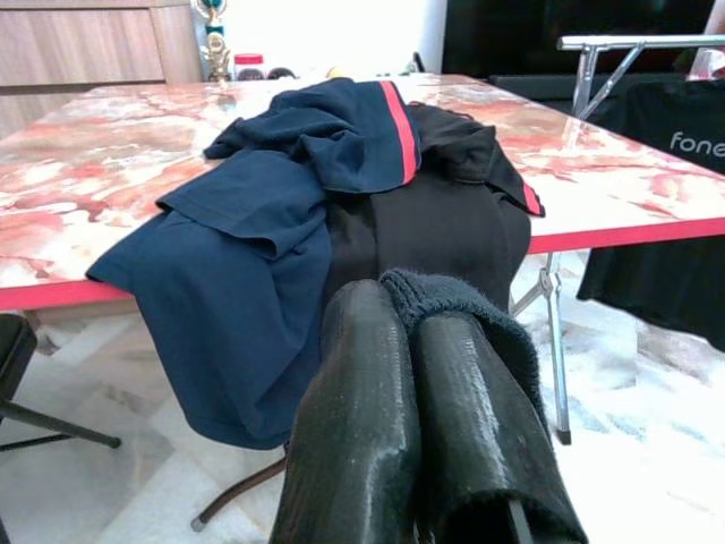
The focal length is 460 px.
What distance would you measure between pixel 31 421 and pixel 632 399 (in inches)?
52.76

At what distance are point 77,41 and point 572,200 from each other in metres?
1.102

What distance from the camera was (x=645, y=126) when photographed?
3.321ft

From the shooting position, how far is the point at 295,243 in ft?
1.052

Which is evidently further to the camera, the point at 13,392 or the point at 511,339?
the point at 13,392

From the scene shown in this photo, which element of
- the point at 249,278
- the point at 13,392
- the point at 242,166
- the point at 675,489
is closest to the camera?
the point at 249,278

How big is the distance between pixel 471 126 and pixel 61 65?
1043mm

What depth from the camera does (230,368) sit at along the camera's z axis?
30.7 centimetres

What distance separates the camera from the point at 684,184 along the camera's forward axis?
468 mm

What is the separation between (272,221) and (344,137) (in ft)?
0.362

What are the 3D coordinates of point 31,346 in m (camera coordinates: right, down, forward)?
(-0.593, 0.134, 0.800)

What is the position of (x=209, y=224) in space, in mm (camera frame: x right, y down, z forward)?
(-111, -32, 321)

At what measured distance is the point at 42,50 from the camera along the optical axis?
1000 millimetres

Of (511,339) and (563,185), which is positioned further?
(563,185)

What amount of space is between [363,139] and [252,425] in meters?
0.250

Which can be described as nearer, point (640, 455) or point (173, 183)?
point (173, 183)

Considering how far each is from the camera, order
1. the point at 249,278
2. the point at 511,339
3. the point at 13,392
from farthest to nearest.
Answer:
the point at 13,392, the point at 249,278, the point at 511,339

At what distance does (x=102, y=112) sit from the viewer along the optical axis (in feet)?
2.488

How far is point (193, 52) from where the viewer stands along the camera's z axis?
137.4cm

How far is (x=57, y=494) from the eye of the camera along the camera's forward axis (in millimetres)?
929

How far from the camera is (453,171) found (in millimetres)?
386

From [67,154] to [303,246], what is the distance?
1.348 feet

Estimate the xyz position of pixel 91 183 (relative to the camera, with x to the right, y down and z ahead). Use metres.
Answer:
(-0.283, -0.089, 0.466)
